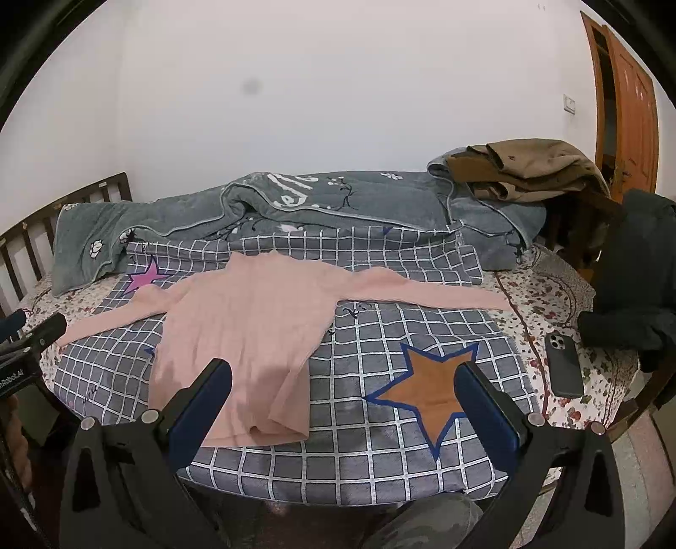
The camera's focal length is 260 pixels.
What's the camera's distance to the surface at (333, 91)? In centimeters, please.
Approx. 79.4 cm.
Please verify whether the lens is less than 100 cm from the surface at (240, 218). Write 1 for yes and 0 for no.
1
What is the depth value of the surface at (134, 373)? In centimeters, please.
Approx. 33.4 cm.
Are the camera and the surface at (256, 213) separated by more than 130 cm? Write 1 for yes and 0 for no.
0
